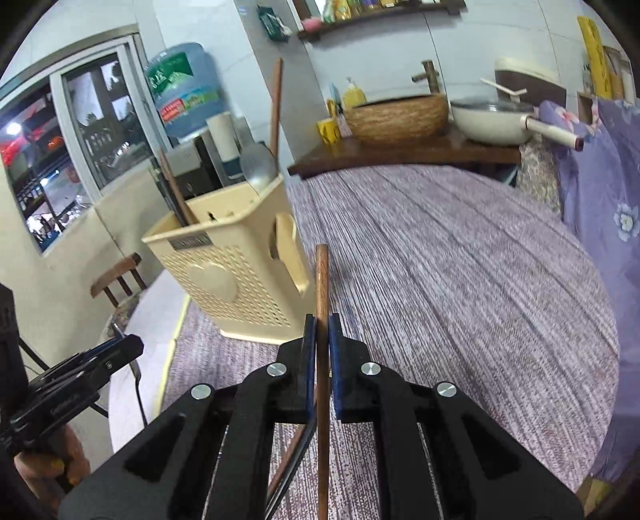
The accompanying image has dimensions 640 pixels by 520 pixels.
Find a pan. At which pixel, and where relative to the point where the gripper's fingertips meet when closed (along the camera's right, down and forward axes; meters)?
(496, 120), offset (0.455, -0.395, 0.313)

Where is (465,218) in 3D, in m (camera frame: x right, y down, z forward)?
(0.217, -0.060, 0.320)

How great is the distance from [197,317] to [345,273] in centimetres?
22.1

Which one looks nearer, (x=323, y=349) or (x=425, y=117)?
(x=323, y=349)

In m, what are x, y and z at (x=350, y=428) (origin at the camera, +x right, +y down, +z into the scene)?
(0.023, 0.134, 0.160)

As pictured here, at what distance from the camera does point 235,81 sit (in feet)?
2.420

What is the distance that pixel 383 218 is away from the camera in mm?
383

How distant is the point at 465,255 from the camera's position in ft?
0.870

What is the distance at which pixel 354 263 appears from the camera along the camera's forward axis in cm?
32.0

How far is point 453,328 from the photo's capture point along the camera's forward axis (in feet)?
0.658

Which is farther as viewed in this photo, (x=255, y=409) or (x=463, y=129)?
(x=463, y=129)

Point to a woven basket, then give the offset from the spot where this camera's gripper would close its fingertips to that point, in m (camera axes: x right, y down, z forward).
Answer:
(396,116), offset (0.219, -0.449, 0.478)

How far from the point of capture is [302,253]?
0.222 metres

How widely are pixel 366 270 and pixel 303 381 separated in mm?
240

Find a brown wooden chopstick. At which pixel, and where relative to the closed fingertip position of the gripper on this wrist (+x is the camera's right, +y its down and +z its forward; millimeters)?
(321,280), offset (-1, -24, 9)

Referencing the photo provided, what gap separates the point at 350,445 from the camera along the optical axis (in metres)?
0.148

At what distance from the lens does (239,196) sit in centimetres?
21.6

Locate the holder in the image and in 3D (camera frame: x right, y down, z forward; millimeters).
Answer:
[232, 276], at (-70, 14, 187)

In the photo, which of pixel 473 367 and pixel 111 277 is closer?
pixel 473 367

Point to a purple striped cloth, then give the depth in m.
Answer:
(460, 280), 0.240 m

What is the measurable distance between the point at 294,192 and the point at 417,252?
38.2 centimetres

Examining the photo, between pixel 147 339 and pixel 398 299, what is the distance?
0.381m
